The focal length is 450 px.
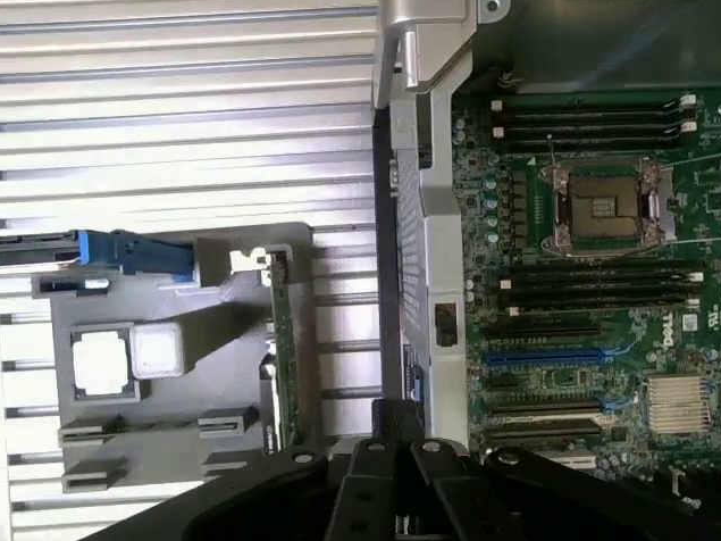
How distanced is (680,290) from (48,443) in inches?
20.92

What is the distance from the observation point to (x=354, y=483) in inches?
3.44

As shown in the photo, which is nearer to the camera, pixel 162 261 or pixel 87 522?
pixel 162 261

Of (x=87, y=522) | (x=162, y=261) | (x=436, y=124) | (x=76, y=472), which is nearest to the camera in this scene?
(x=436, y=124)

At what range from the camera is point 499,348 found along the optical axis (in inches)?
13.86

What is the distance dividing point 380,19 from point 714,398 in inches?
14.83

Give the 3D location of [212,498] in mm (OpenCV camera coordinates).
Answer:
(-28, 44, 85)

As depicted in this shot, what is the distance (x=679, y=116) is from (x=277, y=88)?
0.316 metres

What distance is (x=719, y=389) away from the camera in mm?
351

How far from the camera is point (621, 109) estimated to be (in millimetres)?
347

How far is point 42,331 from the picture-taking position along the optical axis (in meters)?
0.372

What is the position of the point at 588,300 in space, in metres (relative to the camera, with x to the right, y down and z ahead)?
(0.179, 0.024, 0.348)

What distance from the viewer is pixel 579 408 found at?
0.348 m

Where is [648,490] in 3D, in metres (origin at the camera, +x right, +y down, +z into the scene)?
(0.221, 0.169, 0.337)

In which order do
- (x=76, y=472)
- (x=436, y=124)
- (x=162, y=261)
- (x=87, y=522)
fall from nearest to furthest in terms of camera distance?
(x=436, y=124) < (x=162, y=261) < (x=76, y=472) < (x=87, y=522)

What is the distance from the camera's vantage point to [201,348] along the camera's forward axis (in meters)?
0.264

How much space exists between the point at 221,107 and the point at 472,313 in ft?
0.875

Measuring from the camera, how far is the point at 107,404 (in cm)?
35.6

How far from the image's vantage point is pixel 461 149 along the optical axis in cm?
35.1

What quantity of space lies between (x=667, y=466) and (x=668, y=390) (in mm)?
62

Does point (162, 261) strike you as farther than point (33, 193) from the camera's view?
No

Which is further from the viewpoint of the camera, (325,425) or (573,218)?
(325,425)

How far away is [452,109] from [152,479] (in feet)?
1.257
